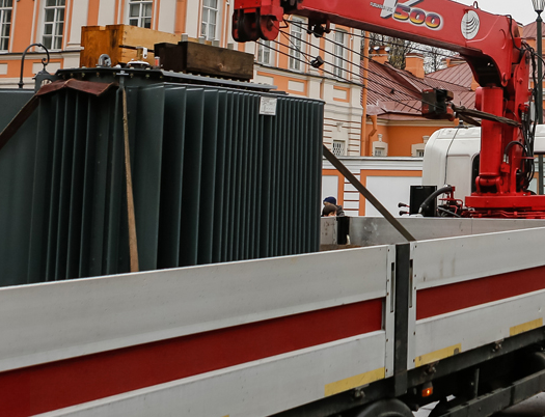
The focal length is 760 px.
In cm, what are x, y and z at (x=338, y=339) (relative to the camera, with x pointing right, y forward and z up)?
(24, 277, -48)

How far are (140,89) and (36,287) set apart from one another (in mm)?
1356

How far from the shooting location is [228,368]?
2.33 m

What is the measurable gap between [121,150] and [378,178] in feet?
59.2

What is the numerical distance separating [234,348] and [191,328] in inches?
7.8

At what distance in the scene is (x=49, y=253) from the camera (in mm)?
3167

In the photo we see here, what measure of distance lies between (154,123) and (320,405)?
1.24 meters

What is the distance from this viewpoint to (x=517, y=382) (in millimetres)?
4264

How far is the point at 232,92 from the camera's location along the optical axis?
10.5 feet

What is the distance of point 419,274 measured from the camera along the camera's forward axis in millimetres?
3145

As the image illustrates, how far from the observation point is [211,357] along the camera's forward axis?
7.53ft

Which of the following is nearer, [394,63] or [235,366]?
[235,366]

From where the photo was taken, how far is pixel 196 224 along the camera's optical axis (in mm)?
3072

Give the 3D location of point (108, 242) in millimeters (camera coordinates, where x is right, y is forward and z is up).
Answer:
(-638, 3011, -131)

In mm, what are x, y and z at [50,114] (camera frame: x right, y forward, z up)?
(-918, 3192, 390)

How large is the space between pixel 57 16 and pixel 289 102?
73.0ft

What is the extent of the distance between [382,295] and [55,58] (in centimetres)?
2235

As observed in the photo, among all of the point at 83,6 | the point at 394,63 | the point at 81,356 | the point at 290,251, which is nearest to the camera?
the point at 81,356

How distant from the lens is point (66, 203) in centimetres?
315

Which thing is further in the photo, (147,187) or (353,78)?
(353,78)

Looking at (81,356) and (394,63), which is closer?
(81,356)

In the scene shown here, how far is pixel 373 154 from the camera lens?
28352 mm

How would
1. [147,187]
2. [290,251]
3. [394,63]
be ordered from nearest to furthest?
1. [147,187]
2. [290,251]
3. [394,63]
